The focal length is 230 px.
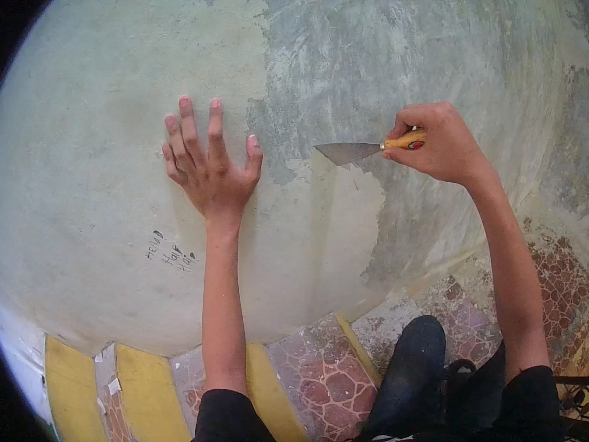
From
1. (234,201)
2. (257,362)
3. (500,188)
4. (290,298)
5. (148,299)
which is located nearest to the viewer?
(500,188)

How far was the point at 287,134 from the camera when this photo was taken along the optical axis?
0.965 ft

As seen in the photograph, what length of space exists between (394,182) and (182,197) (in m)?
0.394

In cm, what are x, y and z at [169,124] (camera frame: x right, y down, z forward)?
(-15.1, -11.1, 21.8)

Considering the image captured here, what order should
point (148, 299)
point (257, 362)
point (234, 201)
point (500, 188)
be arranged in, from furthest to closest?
point (257, 362), point (148, 299), point (234, 201), point (500, 188)

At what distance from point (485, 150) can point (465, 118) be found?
0.207m

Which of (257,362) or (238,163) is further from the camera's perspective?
(257,362)

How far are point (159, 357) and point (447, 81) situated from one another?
3.689 ft

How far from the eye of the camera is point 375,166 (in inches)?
15.25

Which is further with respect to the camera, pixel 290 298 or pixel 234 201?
pixel 290 298

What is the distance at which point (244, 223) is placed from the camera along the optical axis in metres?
0.367

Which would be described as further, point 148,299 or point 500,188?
point 148,299

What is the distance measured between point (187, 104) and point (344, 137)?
23.0cm

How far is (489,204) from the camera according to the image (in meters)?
0.172

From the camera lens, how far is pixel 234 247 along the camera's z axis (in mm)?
306

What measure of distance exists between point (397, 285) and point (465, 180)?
30.14 inches

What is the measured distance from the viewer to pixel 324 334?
703 mm

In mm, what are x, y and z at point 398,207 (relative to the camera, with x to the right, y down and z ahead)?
(241, -31, 488)

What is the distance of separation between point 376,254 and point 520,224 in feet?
4.903

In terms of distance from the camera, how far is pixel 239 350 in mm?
301

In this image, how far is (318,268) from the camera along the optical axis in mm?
535

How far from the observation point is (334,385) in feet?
1.906

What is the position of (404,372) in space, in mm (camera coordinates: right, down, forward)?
(259, 385, 421)
